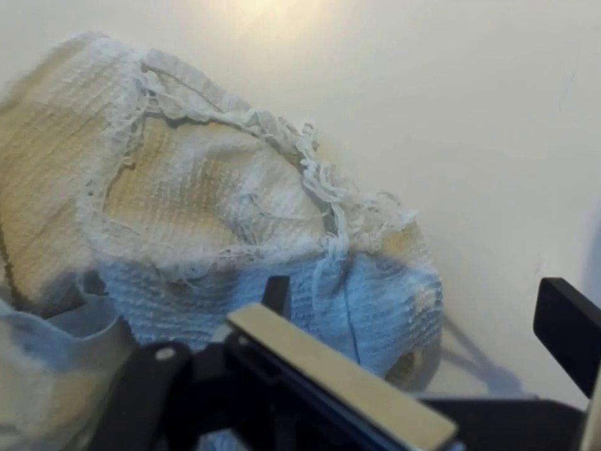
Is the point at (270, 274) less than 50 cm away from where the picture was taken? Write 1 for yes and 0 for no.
1
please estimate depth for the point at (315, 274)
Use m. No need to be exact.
0.22 m
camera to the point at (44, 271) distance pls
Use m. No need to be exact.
0.25 m
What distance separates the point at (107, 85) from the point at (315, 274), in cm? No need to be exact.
14 cm
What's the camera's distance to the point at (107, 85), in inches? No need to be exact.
9 in
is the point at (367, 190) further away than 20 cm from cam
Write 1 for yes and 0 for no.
1
